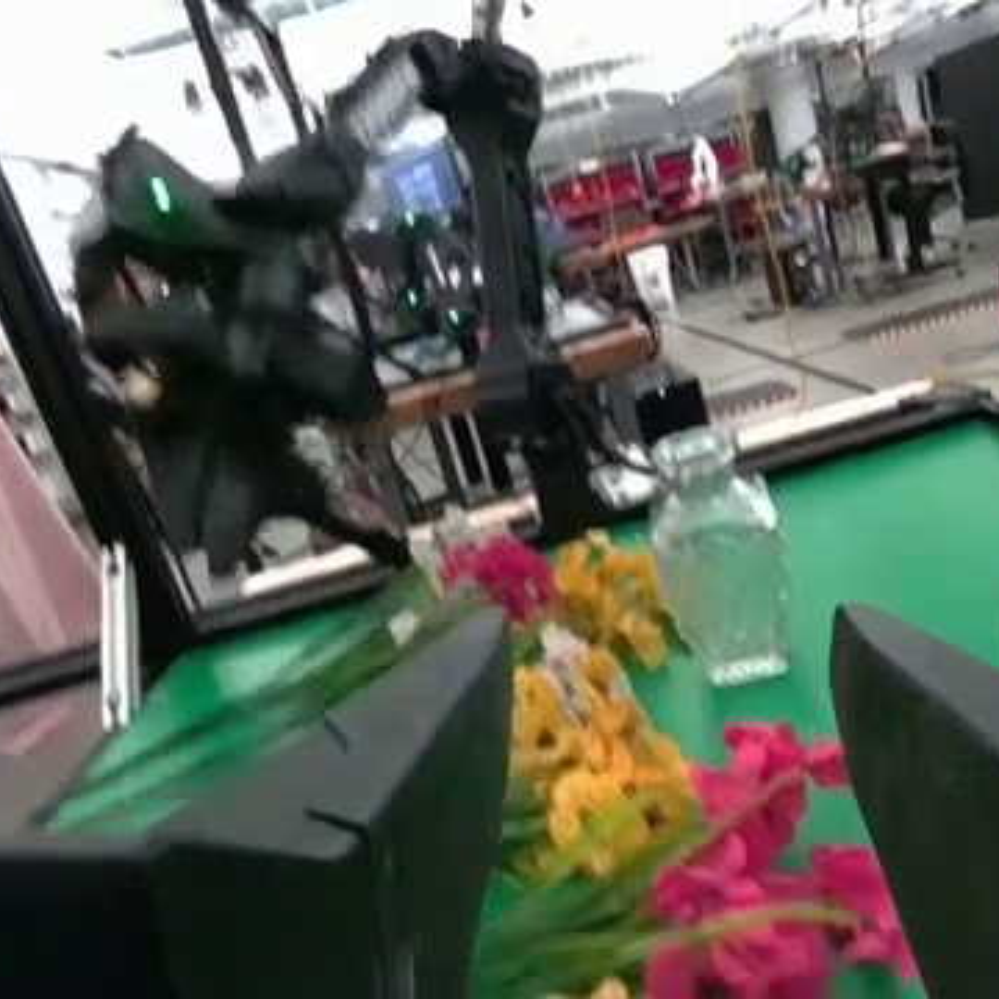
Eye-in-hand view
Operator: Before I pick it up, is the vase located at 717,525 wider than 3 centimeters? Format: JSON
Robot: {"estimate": true}
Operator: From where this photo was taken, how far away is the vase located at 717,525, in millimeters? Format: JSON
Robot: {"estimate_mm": 458}
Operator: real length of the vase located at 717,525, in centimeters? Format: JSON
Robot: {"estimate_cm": 14.0}
